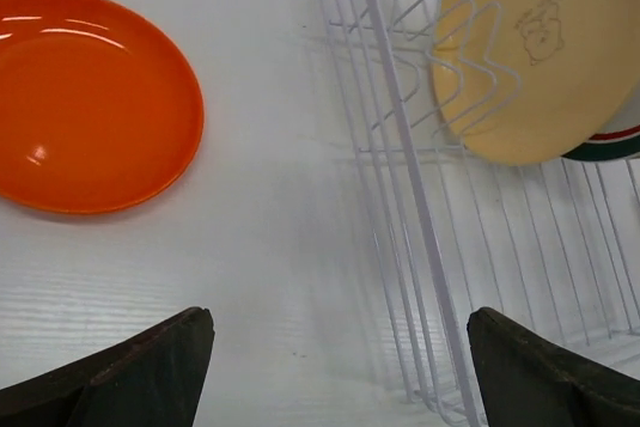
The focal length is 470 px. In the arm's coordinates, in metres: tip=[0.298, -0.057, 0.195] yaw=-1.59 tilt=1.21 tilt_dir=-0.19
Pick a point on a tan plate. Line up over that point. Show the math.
Tan plate: at (574, 30)
Going straight down, the gripper lands at: (240, 359)
Gap right in the image ≈ 0.182 m
Gap up in the image ≈ 0.212 m
Image right, in the arm's axes = (cos(yaw), sin(yaw)) = (cos(-1.59), sin(-1.59)) = (-0.019, -1.000)
Image up, in the arm's axes = (-sin(yaw), cos(yaw)) = (1.000, -0.019)
Move = gap right × image right + gap up × image up = 0.182 × (-0.019, -1.000) + 0.212 × (1.000, -0.019) = (0.209, -0.186) m
New position = tip + move = (0.298, -0.057) + (0.209, -0.186) = (0.507, -0.243) m
Distance to move = √(0.209² + (-0.186)²) = 0.280 m
Already lined up (within 0.02 m)? 0.280 ≥ 0.02, so no
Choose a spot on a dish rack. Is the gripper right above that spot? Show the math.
Dish rack: at (555, 244)
Going straight down, the gripper lands at: (240, 359)
Gap right in the image ≈ 0.296 m
Gap up in the image ≈ 0.119 m
Image right, in the arm's axes = (cos(yaw), sin(yaw)) = (cos(-1.59), sin(-1.59)) = (-0.019, -1.000)
Image up, in the arm's axes = (-sin(yaw), cos(yaw)) = (1.000, -0.019)
Move = gap right × image right + gap up × image up = 0.296 × (-0.019, -1.000) + 0.119 × (1.000, -0.019) = (0.113, -0.298) m
New position = tip + move = (0.298, -0.057) + (0.113, -0.298) = (0.411, -0.355) m
Distance to move = √(0.113² + (-0.298)²) = 0.319 m
Lined up (within 0.02 m)? 0.319 ≥ 0.02, so no
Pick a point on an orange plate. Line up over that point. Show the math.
Orange plate: at (87, 104)
Going straight down, the gripper lands at: (240, 359)
Gap right in the image ≈ -0.110 m
Gap up in the image ≈ 0.156 m
Image right, in the arm's axes = (cos(yaw), sin(yaw)) = (cos(-1.59), sin(-1.59)) = (-0.019, -1.000)
Image up, in the arm's axes = (-sin(yaw), cos(yaw)) = (1.000, -0.019)
Move = gap right × image right + gap up × image up = -0.110 × (-0.019, -1.000) + 0.156 × (1.000, -0.019) = (0.158, 0.107) m
New position = tip + move = (0.298, -0.057) + (0.158, 0.107) = (0.456, 0.050) m
Distance to move = √(0.158² + 0.107²) = 0.191 m
Already lined up (within 0.02 m)? 0.191 ≥ 0.02, so no
